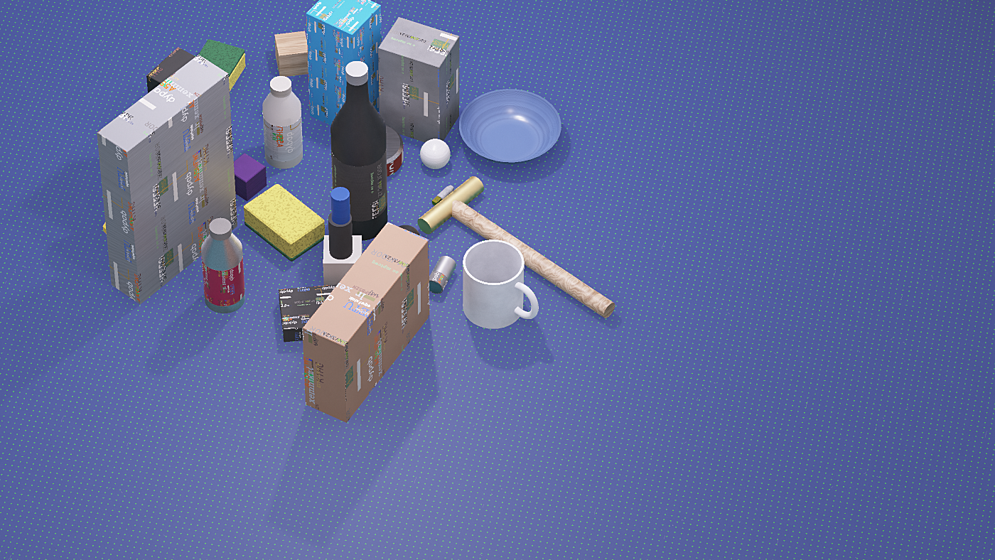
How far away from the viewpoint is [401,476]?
206.14 inches

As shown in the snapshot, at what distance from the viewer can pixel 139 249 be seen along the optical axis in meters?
5.360

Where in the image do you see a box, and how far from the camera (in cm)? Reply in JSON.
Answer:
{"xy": [167, 177], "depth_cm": 532.2}

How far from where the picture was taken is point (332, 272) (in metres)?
5.434

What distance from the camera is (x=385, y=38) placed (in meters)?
5.559

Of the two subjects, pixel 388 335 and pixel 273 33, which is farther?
pixel 273 33

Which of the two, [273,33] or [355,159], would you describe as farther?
[273,33]

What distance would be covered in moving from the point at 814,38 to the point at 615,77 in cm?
30.6

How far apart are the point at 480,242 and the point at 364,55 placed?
1.163 feet

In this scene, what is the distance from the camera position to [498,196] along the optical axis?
219.64 inches

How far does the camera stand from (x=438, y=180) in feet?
18.370

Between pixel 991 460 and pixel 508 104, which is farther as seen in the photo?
pixel 508 104

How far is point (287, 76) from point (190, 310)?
471mm

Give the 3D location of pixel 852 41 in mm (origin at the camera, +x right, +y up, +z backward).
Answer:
(521, 350, -5794)

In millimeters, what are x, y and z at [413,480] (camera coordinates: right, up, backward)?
(-112, -265, -5232)

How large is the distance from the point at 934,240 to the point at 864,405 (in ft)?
1.067

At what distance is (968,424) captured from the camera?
17.404ft

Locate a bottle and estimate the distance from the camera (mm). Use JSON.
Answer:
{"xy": [282, 125], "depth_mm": 5546}

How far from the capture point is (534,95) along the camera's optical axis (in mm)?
5666
